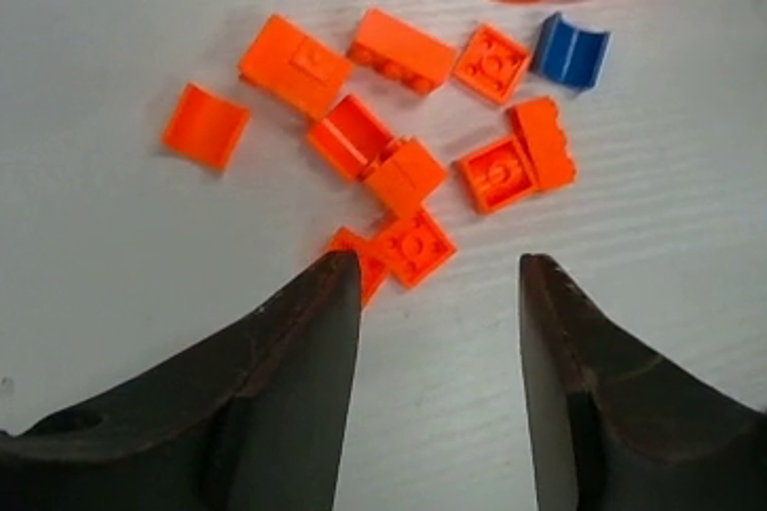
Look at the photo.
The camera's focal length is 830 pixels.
Estimate the straight-line distance from the gripper tips to the small orange lego at pixel (208, 125). (in centimeters) Tell me briefly. Answer: The small orange lego at pixel (208, 125) is 7.9 cm away.
